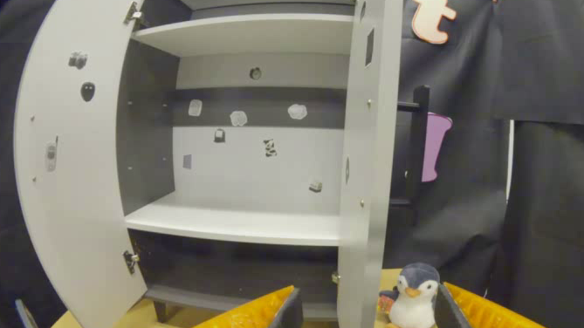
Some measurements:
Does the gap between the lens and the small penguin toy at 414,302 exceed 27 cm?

yes

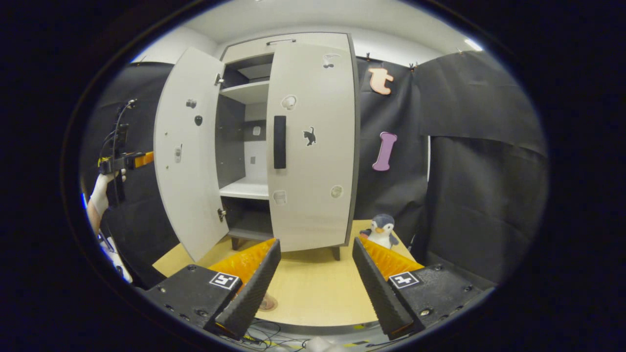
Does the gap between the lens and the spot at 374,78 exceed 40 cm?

yes

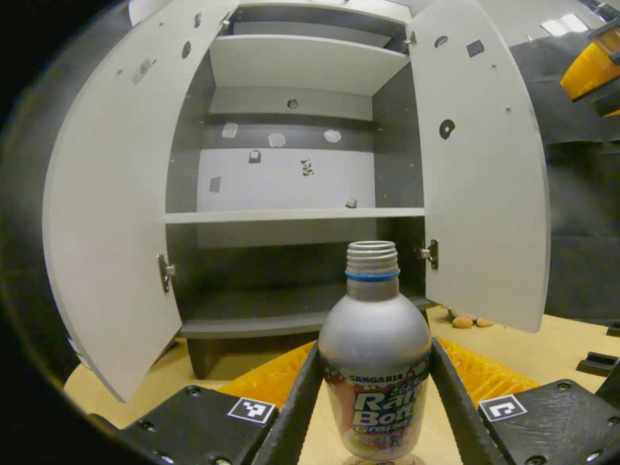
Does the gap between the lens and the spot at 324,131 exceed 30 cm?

yes

